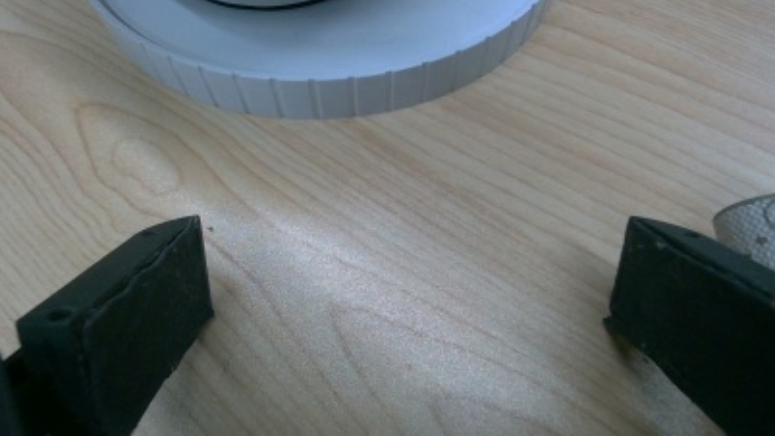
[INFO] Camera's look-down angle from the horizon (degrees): 65
